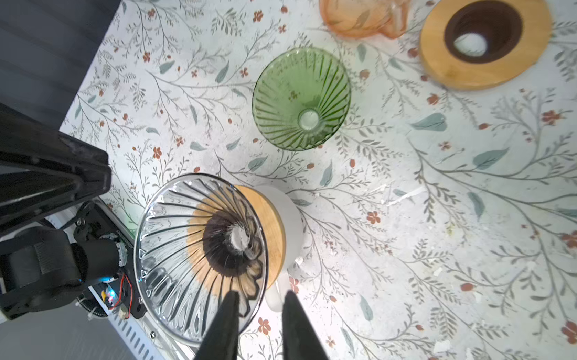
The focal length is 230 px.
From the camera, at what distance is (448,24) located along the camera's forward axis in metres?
0.249

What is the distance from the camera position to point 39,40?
35.4 centimetres

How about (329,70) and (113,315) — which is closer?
(329,70)

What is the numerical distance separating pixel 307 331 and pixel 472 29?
0.324 metres

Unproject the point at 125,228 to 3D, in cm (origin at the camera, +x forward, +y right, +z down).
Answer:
(36.1, -27.4, 7.7)

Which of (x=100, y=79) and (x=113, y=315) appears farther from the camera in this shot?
(x=100, y=79)

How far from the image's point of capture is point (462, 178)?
0.861ft

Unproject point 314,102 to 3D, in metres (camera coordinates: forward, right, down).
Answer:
(0.285, 0.030, -0.089)

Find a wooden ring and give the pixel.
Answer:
[433,42]

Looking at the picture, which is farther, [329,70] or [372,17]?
[372,17]

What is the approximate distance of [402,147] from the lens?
0.907 ft

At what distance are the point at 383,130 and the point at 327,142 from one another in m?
0.063

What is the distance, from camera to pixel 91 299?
1.191 feet

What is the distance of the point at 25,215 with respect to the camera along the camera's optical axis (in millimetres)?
98

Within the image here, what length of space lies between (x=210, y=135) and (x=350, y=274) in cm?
25.4

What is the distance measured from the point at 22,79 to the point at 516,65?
0.702m

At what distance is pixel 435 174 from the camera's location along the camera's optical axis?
10.54 inches

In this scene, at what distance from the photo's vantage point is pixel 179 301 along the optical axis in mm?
174
